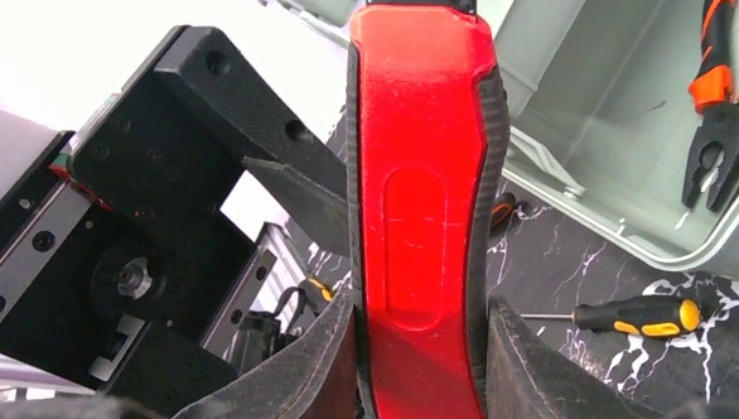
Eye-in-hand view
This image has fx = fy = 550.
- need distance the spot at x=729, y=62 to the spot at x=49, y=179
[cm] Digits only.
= 37
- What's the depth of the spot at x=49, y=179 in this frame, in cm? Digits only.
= 16
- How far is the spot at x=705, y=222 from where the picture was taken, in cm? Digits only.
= 32
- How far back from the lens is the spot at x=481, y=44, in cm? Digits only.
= 10
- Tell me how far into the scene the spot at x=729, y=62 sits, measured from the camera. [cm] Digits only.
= 33
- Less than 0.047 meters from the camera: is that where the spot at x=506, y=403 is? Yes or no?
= No
